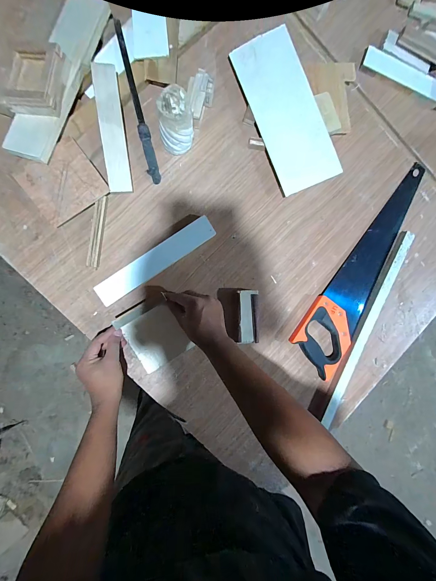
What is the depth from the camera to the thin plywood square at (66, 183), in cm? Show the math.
Edge pixels: (28, 161), (71, 218)
True span across the view ≈ 13.4 cm
Apparent span = √((71 − 28)² + (218 − 161)²) = 71 px
Focal length ≈ 250 px
Distance from the camera = focal length × true span / apparent span = 250 × 13.4 / 71 = 47.2 cm
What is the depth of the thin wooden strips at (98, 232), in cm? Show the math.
Edge pixels: (103, 196), (92, 268)
True span across the view ≈ 14.1 cm
Apparent span = √((103 − 92)² + (268 − 196)²) = 73 px
Distance from the camera = focal length × true span / apparent span = 250 × 14.1 / 73 = 48.3 cm
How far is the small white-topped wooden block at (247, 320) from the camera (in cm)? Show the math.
Edge pixels: (247, 289), (247, 344)
True span across the view ≈ 11.2 cm
Apparent span = 344 − 289 = 55 px
Distance from the camera = focal length × true span / apparent span = 250 × 11.2 / 55 = 50.9 cm
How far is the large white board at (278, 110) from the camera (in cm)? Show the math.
Edge pixels: (255, 37), (314, 185)
True span across the view ≈ 31.9 cm
Apparent span = √((314 − 255)² + (185 − 37)²) = 159 px
Distance from the camera = focal length × true span / apparent span = 250 × 31.9 / 159 = 50.2 cm
